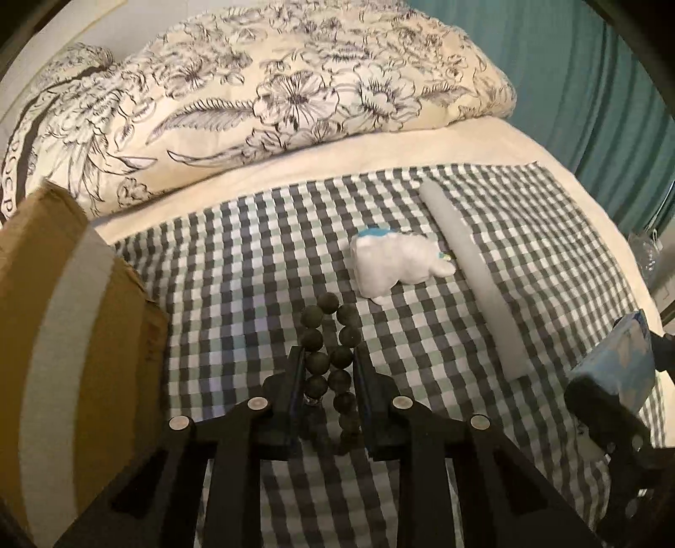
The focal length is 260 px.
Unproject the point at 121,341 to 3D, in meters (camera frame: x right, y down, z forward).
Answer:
(-0.124, 0.031, 0.118)

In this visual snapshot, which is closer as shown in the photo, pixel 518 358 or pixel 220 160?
pixel 518 358

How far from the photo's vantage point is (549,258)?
18.9cm

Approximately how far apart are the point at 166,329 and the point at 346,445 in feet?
0.537

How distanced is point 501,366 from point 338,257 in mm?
155

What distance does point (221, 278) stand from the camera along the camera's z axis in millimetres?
212

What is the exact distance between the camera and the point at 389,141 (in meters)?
0.316

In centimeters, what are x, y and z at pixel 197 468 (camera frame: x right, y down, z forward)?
(-3.8, 5.3, 5.6)

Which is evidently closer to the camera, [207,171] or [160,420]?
[160,420]

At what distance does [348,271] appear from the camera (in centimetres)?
20.6

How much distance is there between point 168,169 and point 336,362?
301 mm

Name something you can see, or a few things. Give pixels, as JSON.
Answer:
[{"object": "beads", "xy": [329, 346]}]

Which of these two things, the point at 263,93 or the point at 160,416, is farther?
the point at 263,93

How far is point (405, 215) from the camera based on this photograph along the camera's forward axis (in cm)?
22.7

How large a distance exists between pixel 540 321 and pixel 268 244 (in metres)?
0.249

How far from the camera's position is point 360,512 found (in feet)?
0.361

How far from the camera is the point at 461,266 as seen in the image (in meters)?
0.195

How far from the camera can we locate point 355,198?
244 millimetres
